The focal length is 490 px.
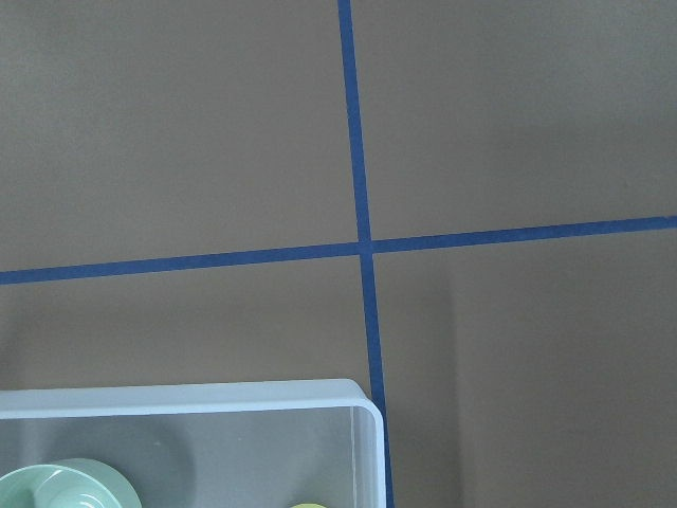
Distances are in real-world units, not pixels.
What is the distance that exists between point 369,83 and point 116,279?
249 mm

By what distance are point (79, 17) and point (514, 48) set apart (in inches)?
13.63

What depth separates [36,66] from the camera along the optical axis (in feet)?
1.280

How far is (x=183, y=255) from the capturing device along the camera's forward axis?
381mm

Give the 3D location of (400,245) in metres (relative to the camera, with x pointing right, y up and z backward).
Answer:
(0.047, 0.009, -0.379)

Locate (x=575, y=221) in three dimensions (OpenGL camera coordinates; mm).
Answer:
(182, 27, -378)

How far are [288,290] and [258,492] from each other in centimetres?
15.3

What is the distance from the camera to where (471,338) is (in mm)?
374

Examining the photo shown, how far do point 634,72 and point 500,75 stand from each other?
0.104 metres

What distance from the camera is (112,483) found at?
0.361 meters

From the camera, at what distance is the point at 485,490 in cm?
36.9

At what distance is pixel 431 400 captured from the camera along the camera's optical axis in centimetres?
37.2

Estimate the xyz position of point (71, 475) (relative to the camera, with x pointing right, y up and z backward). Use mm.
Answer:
(-204, -167, -373)

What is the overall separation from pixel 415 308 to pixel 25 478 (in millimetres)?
321

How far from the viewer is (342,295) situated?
37.8 cm

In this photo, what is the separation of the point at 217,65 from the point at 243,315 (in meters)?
0.198

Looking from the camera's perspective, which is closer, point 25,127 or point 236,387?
point 236,387

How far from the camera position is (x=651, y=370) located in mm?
371

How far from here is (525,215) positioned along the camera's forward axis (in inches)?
14.91
